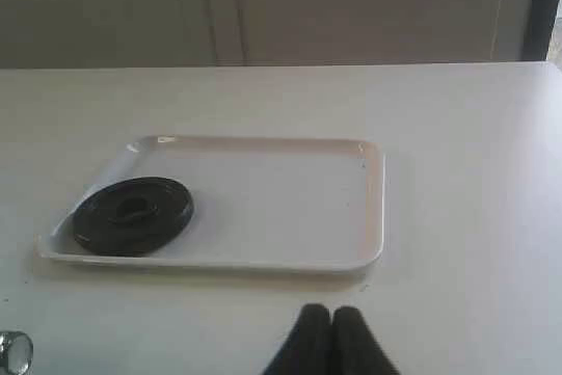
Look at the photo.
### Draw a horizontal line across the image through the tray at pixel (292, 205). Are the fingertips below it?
yes

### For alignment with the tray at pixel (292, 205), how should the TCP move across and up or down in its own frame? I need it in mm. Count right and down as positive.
[-30, 87]

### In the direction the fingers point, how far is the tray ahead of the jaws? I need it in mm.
321

